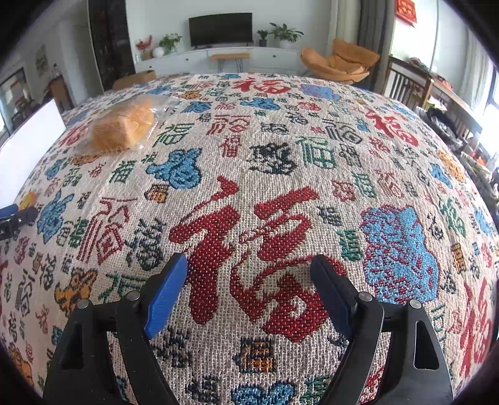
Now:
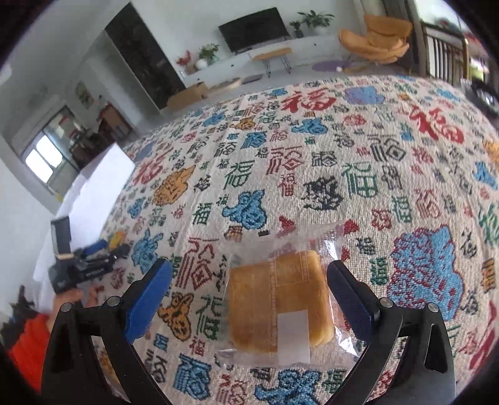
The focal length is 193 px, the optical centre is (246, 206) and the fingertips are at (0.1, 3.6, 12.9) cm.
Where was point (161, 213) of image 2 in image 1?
[77, 173]
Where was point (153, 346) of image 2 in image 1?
[51, 344]
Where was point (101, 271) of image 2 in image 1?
[1, 234]
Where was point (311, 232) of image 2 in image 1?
[259, 195]
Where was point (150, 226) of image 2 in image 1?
[62, 187]
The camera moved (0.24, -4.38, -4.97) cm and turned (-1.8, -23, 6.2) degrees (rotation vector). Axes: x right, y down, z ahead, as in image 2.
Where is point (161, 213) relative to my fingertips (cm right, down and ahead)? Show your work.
Same point in image 1: (77, 173)
Lens distortion: too large to triangulate
Estimated depth ~ 30.7 cm
Right of the camera ~ -14.7 cm
Down from the camera ~ 1.3 cm
From the fingertips = (right, down, depth) - fingertips = (-14.7, 1.3, 30.7) - (0.1, 3.6, 12.9) = (-14.8, -2.3, 17.8) cm
Between the fingers? no
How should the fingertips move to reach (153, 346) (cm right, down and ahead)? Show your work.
Same point in image 1: (51, 344)
Lens distortion: too large to triangulate
Estimated depth ~ 16.5 cm
Right of the camera ~ -11.2 cm
Down from the camera ~ 16.8 cm
From the fingertips = (right, down, depth) - fingertips = (-11.2, 16.8, 16.5) - (0.1, 3.6, 12.9) = (-11.3, 13.2, 3.6) cm
Between the fingers? no
